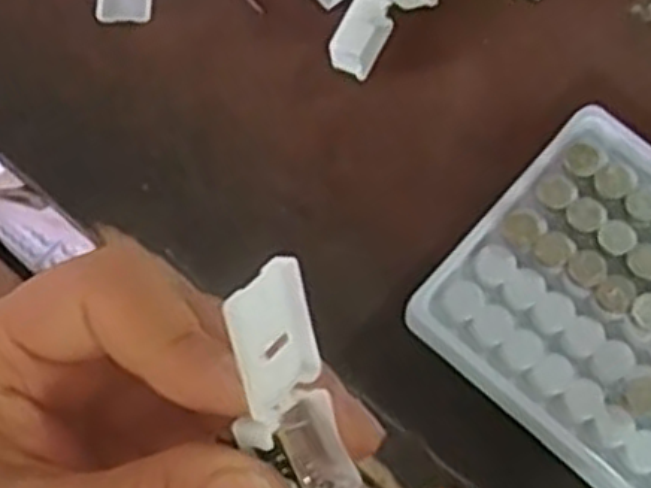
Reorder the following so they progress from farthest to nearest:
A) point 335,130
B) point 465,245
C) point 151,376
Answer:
point 335,130 → point 465,245 → point 151,376

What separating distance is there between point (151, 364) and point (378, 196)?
0.554 feet

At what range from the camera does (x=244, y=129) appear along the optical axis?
0.345m

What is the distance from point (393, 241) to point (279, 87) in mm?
69

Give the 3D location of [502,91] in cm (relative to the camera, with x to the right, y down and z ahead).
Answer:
(6.3, -5.5, 35.8)

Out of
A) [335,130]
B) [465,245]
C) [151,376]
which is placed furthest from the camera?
[335,130]

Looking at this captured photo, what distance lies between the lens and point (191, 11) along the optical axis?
1.167ft

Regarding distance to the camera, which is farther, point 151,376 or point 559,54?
point 559,54

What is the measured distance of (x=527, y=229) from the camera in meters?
0.319

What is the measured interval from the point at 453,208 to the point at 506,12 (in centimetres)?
7.9

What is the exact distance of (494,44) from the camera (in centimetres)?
36.1

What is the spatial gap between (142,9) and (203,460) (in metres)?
0.213

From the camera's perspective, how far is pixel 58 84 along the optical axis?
345 mm

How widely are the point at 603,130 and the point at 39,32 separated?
20.2 cm

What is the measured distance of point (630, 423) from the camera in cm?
30.5

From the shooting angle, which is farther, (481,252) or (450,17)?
(450,17)

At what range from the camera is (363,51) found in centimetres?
34.9

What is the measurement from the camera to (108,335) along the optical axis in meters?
0.194

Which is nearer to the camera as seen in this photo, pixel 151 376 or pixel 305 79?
pixel 151 376

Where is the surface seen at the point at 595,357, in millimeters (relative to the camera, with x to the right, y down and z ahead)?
(83, 36, 312)

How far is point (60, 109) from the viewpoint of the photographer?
1.121 ft

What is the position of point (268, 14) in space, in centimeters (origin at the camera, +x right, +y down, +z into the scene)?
(-2.2, -8.5, 35.9)
